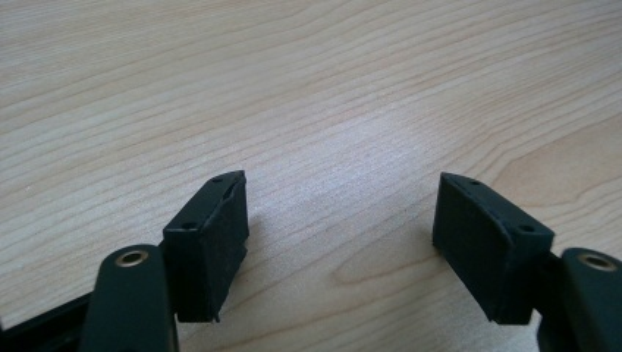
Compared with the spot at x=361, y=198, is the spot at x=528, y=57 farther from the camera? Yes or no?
Yes
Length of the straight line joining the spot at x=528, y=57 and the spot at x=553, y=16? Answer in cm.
3.9 centimeters
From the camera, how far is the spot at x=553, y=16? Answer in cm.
16.5 centimeters
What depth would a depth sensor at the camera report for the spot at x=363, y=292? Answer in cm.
9.9 centimeters
